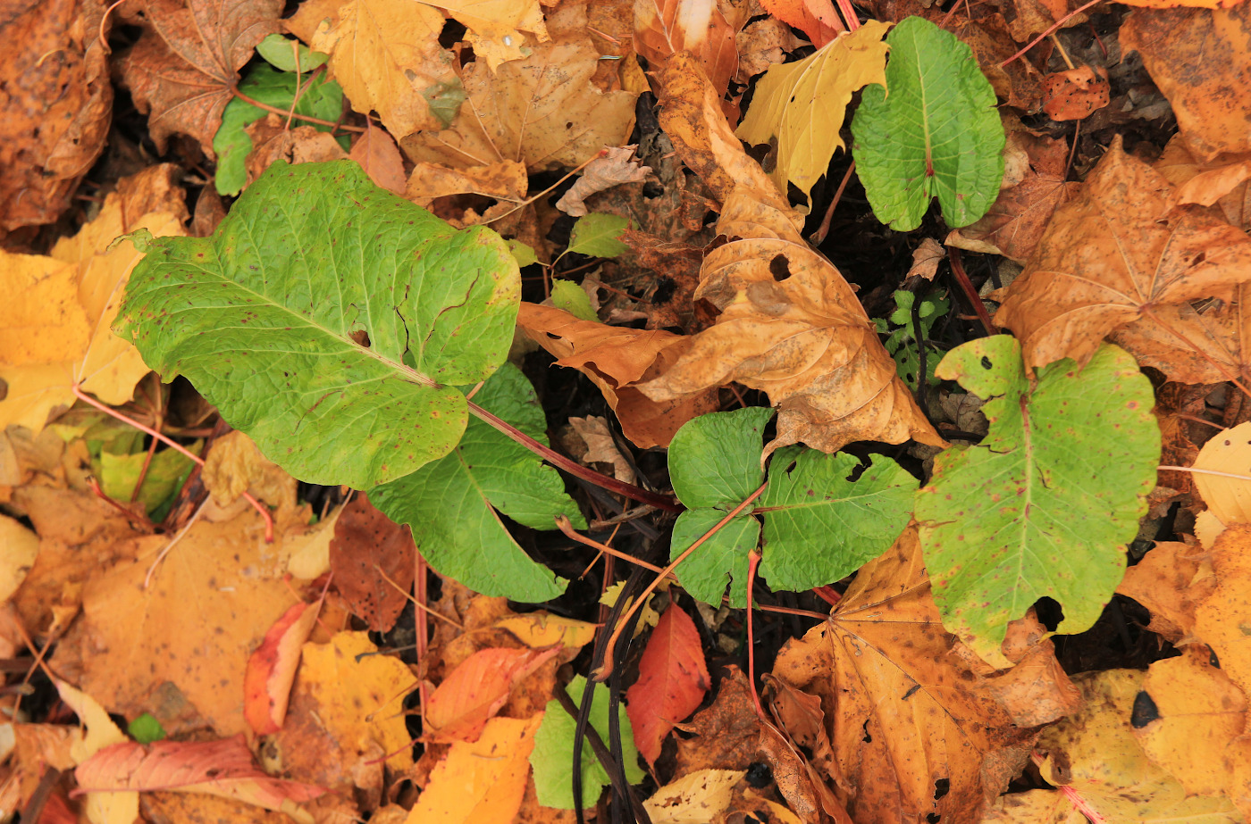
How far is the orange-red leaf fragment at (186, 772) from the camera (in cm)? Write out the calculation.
Edge pixels: (77, 767), (324, 789)
Real span ≈ 11.8 cm
Apparent span = √((324 - 77)² + (789 - 767)²) = 248 px
Focal length ≈ 2290 px
Depth = focal length · real span / apparent span = 2290 · 11.8 / 248 = 109.0 cm
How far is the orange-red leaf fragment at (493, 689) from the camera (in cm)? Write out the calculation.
Edge pixels: (424, 738), (559, 645)
Real span ≈ 7.3 cm
Apparent span = √((559 - 424)² + (738 - 645)²) = 164 px
Depth = focal length · real span / apparent span = 2290 · 7.3 / 164 = 101.9 cm
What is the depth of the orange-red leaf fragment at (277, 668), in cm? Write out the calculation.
Edge pixels: (299, 603), (256, 734)
Real span ≈ 6.5 cm
Apparent span = √((299 - 256)² + (734 - 603)²) = 138 px
Depth = focal length · real span / apparent span = 2290 · 6.5 / 138 = 107.9 cm
